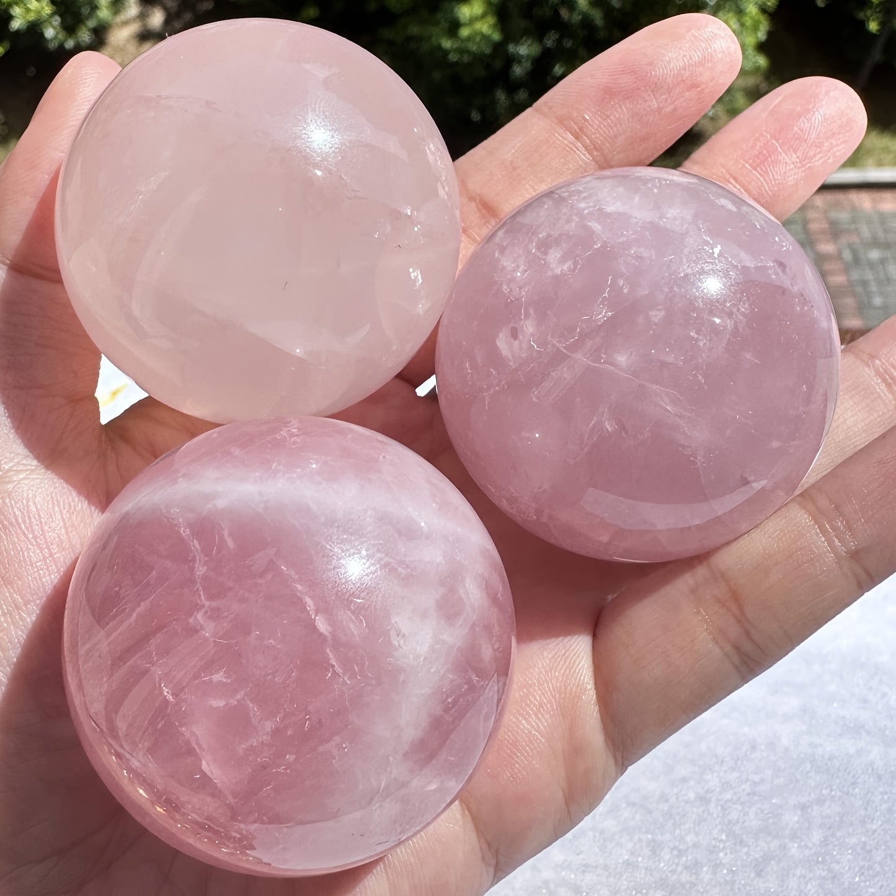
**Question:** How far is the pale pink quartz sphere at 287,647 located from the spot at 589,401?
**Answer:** 5.0 cm

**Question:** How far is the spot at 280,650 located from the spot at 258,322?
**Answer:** 4.4 cm

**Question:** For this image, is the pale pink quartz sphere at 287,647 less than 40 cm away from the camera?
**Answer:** Yes

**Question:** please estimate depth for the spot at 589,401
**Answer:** 18.8 cm

